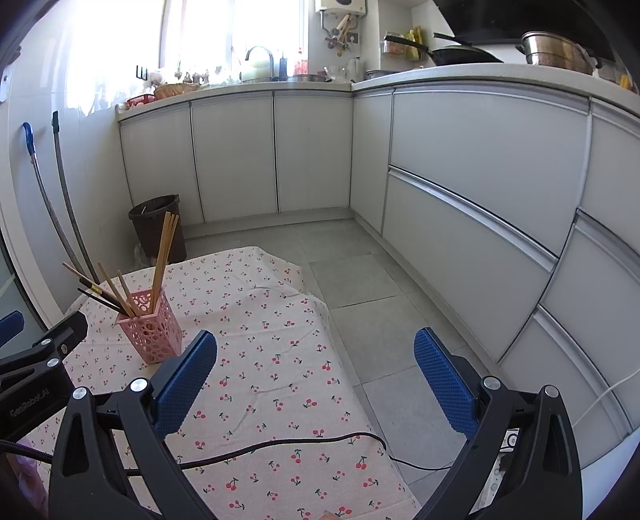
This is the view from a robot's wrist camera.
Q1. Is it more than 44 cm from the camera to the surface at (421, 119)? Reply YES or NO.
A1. YES

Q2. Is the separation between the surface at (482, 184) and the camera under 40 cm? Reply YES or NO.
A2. NO

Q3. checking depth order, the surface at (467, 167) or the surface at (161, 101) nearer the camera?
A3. the surface at (467, 167)

